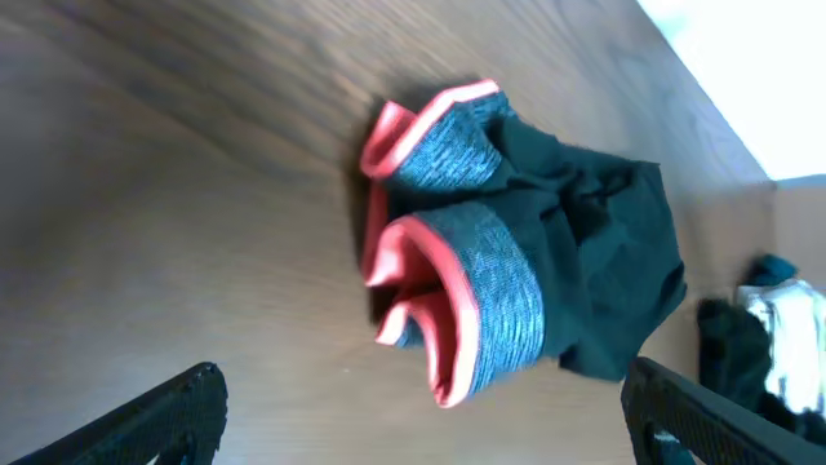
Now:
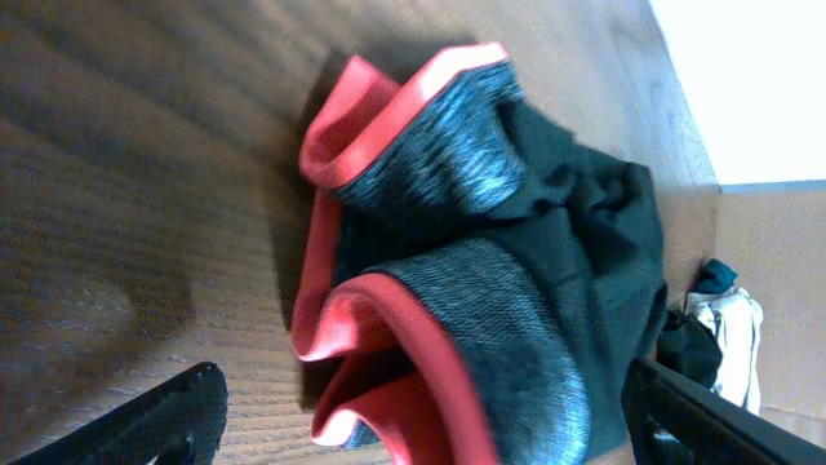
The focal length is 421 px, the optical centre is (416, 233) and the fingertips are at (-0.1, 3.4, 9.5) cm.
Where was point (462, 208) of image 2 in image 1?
[463, 185]
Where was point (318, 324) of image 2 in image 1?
[375, 257]
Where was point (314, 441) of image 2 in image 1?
[378, 340]
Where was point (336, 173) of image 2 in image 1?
[382, 170]
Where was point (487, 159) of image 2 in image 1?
[473, 154]
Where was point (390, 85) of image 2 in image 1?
[412, 116]
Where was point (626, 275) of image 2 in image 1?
[603, 237]
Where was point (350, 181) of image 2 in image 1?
[391, 173]
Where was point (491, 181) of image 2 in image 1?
[478, 167]
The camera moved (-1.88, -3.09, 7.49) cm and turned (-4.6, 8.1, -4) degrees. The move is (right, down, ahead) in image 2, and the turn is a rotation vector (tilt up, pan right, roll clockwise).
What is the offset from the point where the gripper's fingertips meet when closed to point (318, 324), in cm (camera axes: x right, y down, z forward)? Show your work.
Match in image 1: (375, 257)
Lens distortion: small
Corrected for the turn = (375, 257) rotated by (4.6, -8.1, 4) degrees = (313, 218)
Shift in y = 218 - 324 = -106 px
Pixels from centre = 218 - 233 = -15 px
Depth = (focal length × move down - pixels from centre × move ahead) / shift = (421 × (-3.09) - (-15) × 7.49) / (-106) = (-1300.89 - (-112.35)) / (-106) = -1188.54 / (-106) = 11.2 cm
Right of the camera = (x - centre x) × depth / focal length = (318 - 416) × 11.2 / 421 = -2.6 cm
Down from the camera = (y - centre y) × depth / focal length = (324 - 233) × 11.2 / 421 = 2.4 cm
From the fingertips = (right, down, depth) - fingertips = (-2.6, 2.4, 11.2) - (-0.1, 3.4, 9.5) = (-2.5, -1.0, 1.7) cm
Between the fingers? no
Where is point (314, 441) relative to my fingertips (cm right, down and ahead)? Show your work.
Match in image 1: (378, 340)
Lens distortion: small
Corrected for the turn = (378, 340) rotated by (4.6, -8.1, 4) degrees = (312, 302)
Shift in y = 302 - 441 = -139 px
Pixels from centre = 302 - 233 = 69 px
Depth = (focal length × move down - pixels from centre × move ahead) / shift = (421 × (-3.09) - 69 × 7.49) / (-139) = (-1300.89 - 516.81) / (-139) = -1817.7 / (-139) = 13.1 cm
Right of the camera = (x - centre x) × depth / focal length = (314 - 416) × 13.1 / 421 = -3.2 cm
Down from the camera = (y - centre y) × depth / focal length = (441 - 233) × 13.1 / 421 = 6.5 cm
From the fingertips = (right, down, depth) - fingertips = (-3.2, 6.5, 13.1) - (-0.1, 3.4, 9.5) = (-3.1, 3.1, 3.6) cm
Between the fingers? no
